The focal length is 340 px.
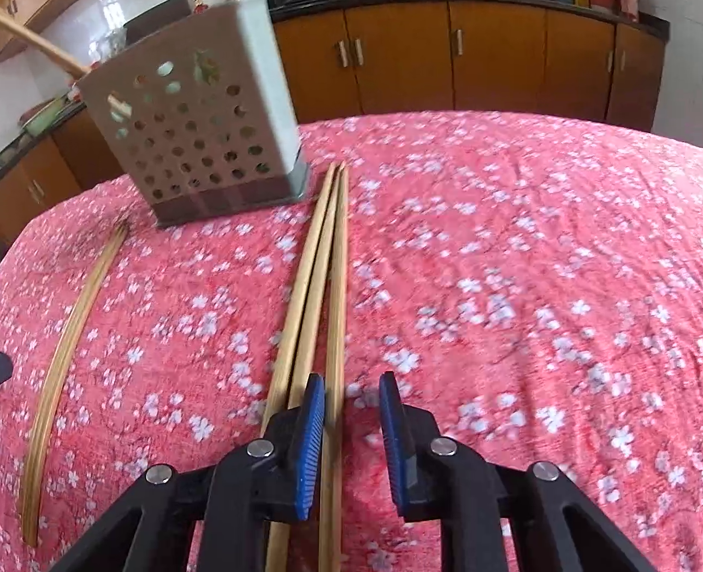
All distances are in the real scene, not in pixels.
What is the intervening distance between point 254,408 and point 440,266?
0.366 feet

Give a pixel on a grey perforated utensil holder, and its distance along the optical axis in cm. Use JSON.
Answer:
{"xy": [200, 141], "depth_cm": 18.6}

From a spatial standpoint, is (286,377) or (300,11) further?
(300,11)

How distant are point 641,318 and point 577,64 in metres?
1.502

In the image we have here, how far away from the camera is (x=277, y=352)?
148mm

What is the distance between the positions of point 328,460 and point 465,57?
138.2cm

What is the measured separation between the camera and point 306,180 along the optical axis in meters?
0.237

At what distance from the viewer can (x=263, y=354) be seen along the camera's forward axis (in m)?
0.149

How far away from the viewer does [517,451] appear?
10.3cm

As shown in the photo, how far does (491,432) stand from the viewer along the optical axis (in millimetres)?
109

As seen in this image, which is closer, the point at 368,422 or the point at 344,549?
the point at 344,549

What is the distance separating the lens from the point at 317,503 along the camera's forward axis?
0.338 ft

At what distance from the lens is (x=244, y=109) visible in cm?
17.3

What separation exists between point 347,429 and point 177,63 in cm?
20.6

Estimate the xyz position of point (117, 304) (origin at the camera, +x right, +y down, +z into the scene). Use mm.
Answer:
(-161, 11, 192)

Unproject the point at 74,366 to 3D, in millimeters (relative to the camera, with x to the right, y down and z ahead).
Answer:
(-184, 51, 163)

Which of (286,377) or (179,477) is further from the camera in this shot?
(286,377)

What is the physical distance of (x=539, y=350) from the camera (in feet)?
0.417
